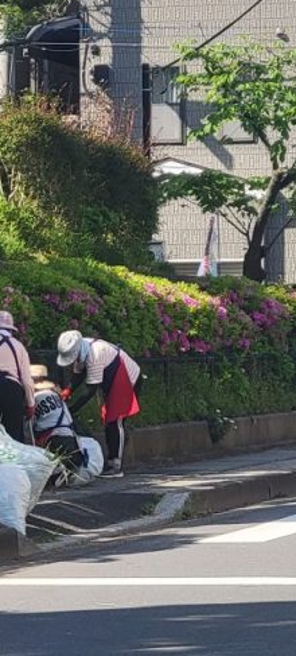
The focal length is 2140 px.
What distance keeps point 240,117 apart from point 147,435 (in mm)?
11925

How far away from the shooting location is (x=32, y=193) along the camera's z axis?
2888 cm

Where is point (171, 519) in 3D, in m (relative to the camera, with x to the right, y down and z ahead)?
(0.21, 1.68, 18.77)

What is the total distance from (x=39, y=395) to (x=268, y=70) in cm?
1612

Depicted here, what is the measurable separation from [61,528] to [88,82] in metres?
27.2

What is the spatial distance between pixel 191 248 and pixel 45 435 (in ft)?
79.5

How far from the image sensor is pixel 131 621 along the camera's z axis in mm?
11720

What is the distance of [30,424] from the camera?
19378mm

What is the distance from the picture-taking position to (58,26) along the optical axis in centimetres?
4388

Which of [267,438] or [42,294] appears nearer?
[42,294]

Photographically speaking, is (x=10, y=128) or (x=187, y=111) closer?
(x=10, y=128)

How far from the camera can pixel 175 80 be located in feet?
113

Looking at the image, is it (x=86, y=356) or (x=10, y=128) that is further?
(x=10, y=128)

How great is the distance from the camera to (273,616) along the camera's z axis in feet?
38.3

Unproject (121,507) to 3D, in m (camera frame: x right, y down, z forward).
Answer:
(-0.23, 1.58, 18.87)

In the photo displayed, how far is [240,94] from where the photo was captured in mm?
35052

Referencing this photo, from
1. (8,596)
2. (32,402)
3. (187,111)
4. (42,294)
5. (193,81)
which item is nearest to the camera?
(8,596)

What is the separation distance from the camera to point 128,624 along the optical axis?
11610 millimetres

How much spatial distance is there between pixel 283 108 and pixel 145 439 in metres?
11.9

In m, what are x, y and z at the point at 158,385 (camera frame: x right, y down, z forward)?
(0.12, 0.69, 25.50)

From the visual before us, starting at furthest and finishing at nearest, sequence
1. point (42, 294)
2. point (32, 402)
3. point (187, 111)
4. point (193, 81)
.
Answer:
point (187, 111) > point (193, 81) > point (42, 294) > point (32, 402)

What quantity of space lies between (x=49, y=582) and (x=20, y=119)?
15341 mm

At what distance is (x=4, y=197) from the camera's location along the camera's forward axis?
95.2 feet
